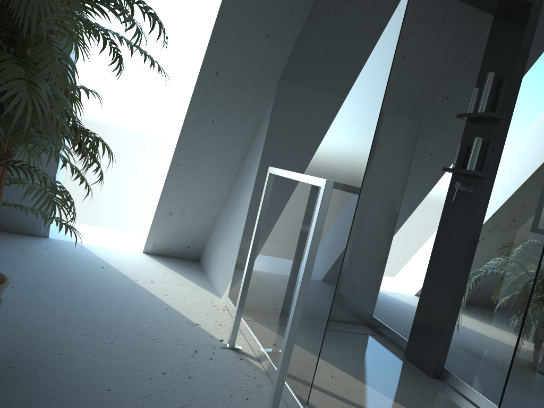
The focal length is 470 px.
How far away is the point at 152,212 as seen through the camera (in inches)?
137

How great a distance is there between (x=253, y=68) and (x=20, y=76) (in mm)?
1596

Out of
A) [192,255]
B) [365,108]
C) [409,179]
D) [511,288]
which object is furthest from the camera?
[192,255]

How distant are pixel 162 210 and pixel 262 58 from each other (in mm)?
1321

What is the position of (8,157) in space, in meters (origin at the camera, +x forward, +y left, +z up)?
(1.60, 0.89, 0.16)

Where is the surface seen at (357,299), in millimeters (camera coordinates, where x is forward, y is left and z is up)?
(3076, -560, -626)

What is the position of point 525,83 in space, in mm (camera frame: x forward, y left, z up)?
(2310, -1241, 590)

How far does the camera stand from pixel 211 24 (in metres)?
2.53

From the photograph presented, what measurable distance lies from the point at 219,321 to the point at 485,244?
4.65ft

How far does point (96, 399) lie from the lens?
152 centimetres

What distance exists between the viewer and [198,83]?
8.75 ft

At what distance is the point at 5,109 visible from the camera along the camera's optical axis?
4.19 ft

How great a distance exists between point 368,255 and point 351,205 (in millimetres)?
1510

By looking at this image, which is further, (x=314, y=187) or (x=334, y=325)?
(x=334, y=325)

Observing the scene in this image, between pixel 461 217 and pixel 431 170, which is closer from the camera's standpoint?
pixel 461 217

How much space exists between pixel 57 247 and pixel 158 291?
3.02ft

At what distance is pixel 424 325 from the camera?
8.38ft

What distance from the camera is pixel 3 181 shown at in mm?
1604

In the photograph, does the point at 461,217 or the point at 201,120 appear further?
the point at 201,120

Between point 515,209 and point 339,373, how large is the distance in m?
1.13

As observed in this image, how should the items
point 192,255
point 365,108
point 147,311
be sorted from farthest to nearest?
point 192,255 > point 147,311 > point 365,108

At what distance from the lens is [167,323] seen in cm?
231

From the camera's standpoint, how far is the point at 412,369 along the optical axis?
2.49 metres
